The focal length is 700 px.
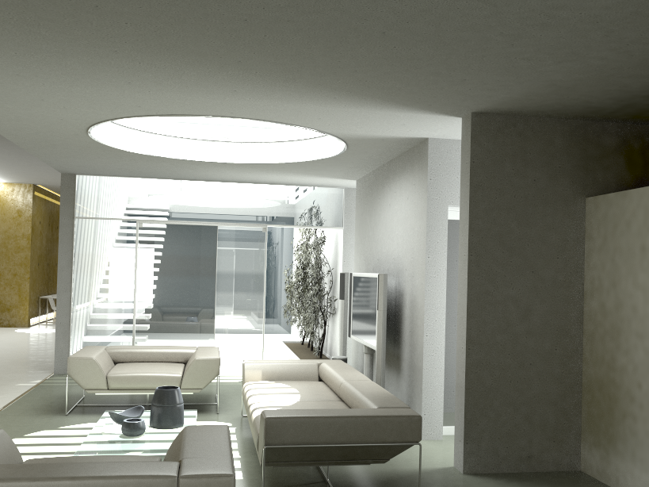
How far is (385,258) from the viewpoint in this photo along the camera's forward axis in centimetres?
770

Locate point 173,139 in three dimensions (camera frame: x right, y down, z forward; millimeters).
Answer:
(-1686, -1152, 7904)

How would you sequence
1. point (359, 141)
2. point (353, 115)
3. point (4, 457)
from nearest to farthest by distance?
point (4, 457), point (353, 115), point (359, 141)

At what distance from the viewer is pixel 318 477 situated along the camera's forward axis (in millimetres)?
5000

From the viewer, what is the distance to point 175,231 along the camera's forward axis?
978 cm

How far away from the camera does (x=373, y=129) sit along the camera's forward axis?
6.03 meters

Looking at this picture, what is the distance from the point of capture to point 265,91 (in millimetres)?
4865

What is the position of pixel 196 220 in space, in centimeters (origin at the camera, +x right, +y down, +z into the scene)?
(-179, -33, 987)

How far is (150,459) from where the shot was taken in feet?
12.7

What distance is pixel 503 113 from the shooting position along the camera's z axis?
17.3 feet

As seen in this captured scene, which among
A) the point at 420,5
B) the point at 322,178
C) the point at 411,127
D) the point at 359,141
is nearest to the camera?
the point at 420,5

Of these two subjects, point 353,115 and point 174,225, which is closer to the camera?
point 353,115

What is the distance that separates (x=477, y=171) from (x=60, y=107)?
10.7ft

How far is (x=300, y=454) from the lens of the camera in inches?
174

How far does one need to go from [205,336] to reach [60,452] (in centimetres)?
428

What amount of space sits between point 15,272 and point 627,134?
47.2 ft

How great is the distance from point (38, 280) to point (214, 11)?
1526cm

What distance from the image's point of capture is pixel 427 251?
20.6ft

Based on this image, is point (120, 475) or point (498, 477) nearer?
point (120, 475)

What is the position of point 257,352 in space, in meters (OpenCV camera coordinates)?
(-0.95, 1.54, 9.91)

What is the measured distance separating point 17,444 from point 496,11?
4946 millimetres

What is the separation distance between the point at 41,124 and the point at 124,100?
145 centimetres

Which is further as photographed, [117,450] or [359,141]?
[359,141]
